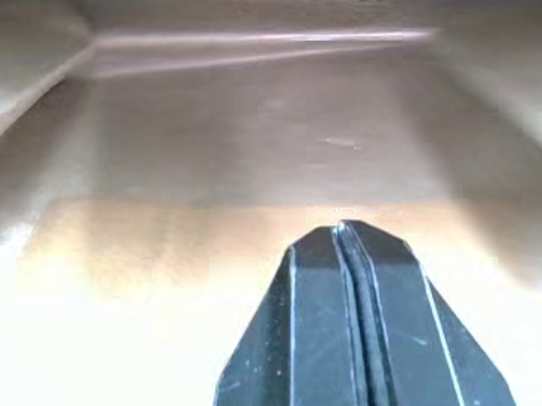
**Question:** I need to know: is point (250, 393) over 0.1 m from the camera? Answer yes or no.
**Answer:** No.

**Question:** Depth reading at point (398, 343) (m)? A rough figure will do.
**Answer:** 0.06

**Question:** What's the distance to point (396, 367) from the camera position (m)? A rough figure will do.
**Answer:** 0.06

